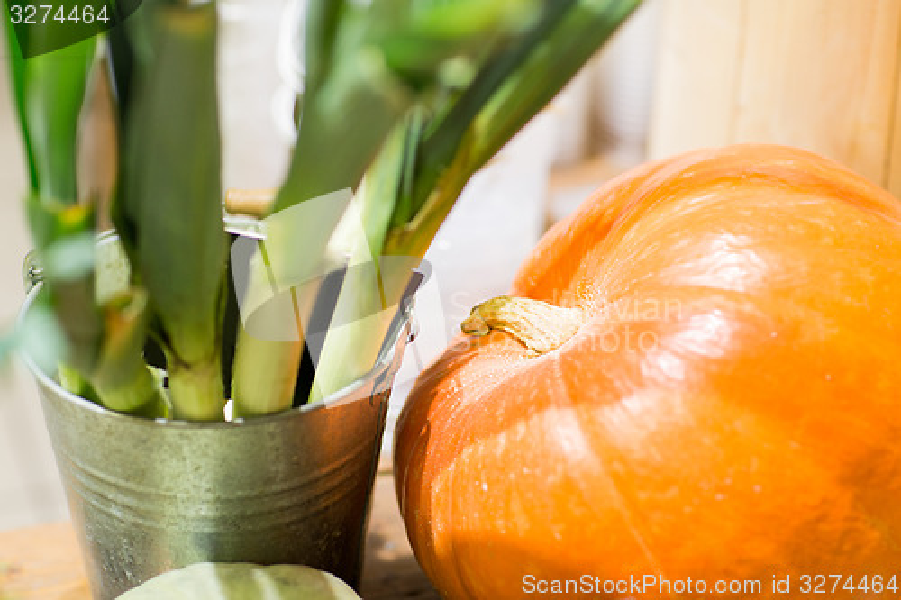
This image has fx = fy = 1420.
How broad is the pumpkin stem, in m? Roughly is fine.
~0.03 metres

Guess how far the pumpkin stem is from the lens. (Unit: m) Roughly is fine.
~0.71 metres

Not the pixel distance, the real one: how far is the pumpkin stem seen at (525, 321) from the galvanized metal bucket seen at (222, 480), in m? Roughly is fine.
~0.17 metres

Camera-to-galvanized metal bucket range, in m? Roughly is fine.
~0.64 metres

